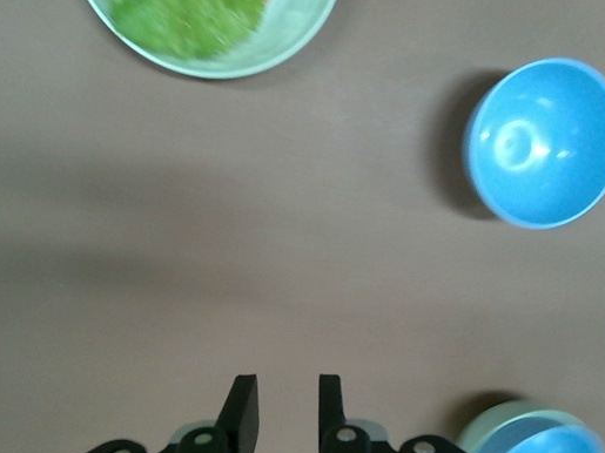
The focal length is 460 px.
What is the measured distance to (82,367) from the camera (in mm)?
401

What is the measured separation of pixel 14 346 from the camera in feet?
1.283

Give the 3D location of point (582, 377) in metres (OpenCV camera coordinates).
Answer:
(0.295, 0.159, 0.465)

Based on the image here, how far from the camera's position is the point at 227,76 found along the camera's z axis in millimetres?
346

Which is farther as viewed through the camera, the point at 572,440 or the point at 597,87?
the point at 572,440

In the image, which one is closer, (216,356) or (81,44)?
(81,44)

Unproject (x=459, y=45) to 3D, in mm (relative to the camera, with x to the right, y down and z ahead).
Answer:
(136, -156, 386)

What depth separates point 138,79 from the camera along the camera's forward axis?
36.3 centimetres

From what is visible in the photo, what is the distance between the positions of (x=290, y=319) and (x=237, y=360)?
0.201ft

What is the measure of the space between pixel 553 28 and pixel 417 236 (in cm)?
21.9

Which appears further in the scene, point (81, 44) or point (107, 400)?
point (107, 400)

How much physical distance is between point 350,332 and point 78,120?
29.4 centimetres

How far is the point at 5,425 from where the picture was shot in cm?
40.3

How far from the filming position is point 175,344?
40.7cm

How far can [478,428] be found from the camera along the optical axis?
0.429 meters

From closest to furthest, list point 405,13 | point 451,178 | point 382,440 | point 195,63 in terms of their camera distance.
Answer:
point 382,440 → point 195,63 → point 405,13 → point 451,178

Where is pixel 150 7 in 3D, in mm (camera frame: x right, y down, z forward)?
(-106, -153, 321)

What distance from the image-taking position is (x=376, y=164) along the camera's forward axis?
1.304 feet

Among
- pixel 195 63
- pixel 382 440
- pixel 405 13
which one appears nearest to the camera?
pixel 382 440

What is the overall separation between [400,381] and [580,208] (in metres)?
0.228

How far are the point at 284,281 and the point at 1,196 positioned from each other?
23.9cm

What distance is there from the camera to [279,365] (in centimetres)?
42.2

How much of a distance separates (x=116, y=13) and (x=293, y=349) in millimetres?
307
